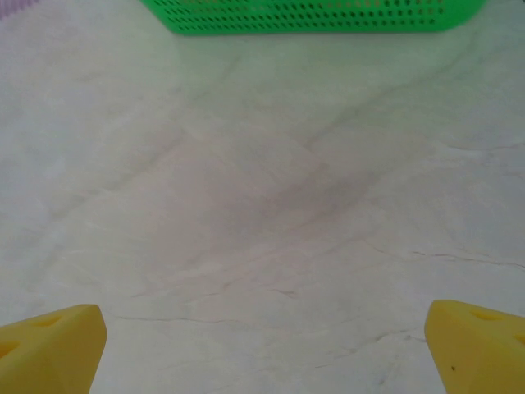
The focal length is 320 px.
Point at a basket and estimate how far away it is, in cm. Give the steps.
Position in the image: (186, 16)
Endpoints: (158, 17), (468, 17)
Apparent size = 468 - 158 = 310 px
True size ≈ 28.0 cm
Depth = focal length * true size / apparent size = 320 * 28.0 / 310 = 28.9 cm
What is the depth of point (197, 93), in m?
0.318
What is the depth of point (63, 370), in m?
0.076
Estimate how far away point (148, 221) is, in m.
0.283
